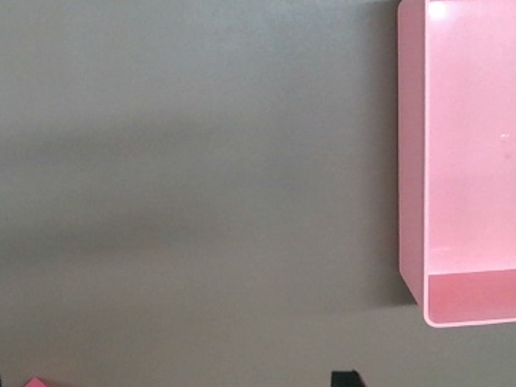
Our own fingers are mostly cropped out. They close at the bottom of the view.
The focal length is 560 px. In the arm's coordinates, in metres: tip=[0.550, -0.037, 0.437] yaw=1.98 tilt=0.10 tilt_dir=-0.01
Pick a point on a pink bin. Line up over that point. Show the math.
Pink bin: pixel (411, 147)
Where the gripper would land: (206, 149)
Offset right in the image ≈ 0.204 m
Offset up in the image ≈ 0.008 m
Image right, in the arm's axes = (cos(yaw), sin(yaw)) = (cos(1.98), sin(1.98)) = (-0.398, 0.917)
Image up, in the arm's axes = (-sin(yaw), cos(yaw)) = (-0.917, -0.398)
Move = offset right × image right + offset up × image up = 0.204 × (-0.398, 0.917) + 0.008 × (-0.917, -0.398) = (-0.089, 0.184) m
Goal = tip + move = (0.550, -0.037) + (-0.089, 0.184) = (0.461, 0.147) m
Distance to move = √((-0.089)² + 0.184²) = 0.204 m
Already lined up (within 0.02 m)? 0.204 ≥ 0.02, so no
